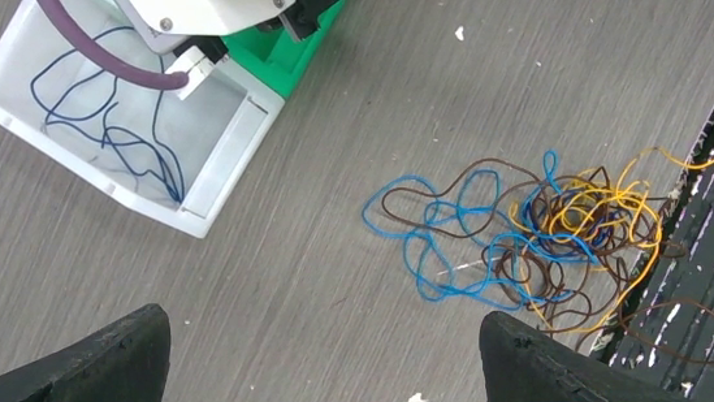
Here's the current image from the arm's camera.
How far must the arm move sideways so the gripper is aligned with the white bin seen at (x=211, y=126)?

4 in to the left

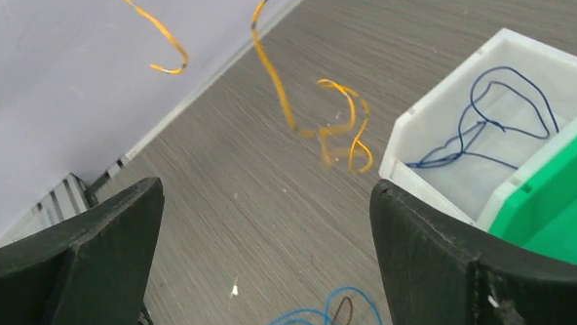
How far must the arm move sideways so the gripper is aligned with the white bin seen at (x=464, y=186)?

8 in to the right

